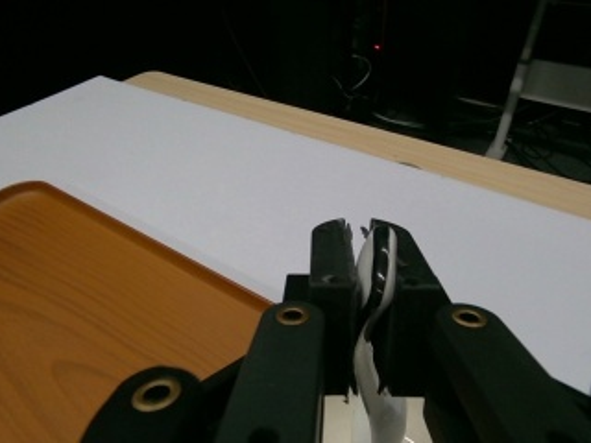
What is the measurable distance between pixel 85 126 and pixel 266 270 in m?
0.39

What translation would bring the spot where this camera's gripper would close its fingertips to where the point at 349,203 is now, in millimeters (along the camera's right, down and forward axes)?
(41, -24, 297)

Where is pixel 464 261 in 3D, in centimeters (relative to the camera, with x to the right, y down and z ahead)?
(14.7, 3.4, 34.0)

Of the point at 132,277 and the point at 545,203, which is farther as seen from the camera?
the point at 545,203

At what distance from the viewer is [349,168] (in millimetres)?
456

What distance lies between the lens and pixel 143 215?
418 millimetres

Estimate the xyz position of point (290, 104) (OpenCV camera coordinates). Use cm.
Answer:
(-1.7, -49.5, 169.7)

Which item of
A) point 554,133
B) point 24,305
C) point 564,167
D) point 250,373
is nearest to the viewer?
point 250,373

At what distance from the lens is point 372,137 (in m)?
0.54

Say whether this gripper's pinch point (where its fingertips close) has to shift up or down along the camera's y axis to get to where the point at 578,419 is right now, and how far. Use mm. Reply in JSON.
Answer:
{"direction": "down", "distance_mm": 17}

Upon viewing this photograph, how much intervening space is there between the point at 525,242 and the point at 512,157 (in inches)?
62.84

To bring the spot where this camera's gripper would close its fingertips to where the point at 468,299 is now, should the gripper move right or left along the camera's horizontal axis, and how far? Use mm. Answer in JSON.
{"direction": "right", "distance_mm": 122}

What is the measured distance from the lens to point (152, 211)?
16.61 inches

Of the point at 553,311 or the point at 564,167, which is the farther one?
the point at 564,167

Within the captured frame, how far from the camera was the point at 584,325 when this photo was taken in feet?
0.94

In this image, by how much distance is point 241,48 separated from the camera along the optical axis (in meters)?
1.58

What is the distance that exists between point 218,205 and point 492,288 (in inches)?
10.62

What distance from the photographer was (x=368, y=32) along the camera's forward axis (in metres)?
1.75

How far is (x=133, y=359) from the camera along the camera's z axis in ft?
0.95

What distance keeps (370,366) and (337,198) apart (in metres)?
0.34

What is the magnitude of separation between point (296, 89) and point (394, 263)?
167.1cm

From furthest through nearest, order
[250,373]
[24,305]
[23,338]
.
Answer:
[24,305]
[23,338]
[250,373]

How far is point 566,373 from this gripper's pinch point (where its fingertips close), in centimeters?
24.4

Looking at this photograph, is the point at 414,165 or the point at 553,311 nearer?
the point at 553,311

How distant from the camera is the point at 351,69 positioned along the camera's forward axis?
179.1 centimetres

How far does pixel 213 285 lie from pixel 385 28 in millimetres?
1701

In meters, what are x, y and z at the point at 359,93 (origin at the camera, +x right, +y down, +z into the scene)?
(0.290, -0.581, 1.803)
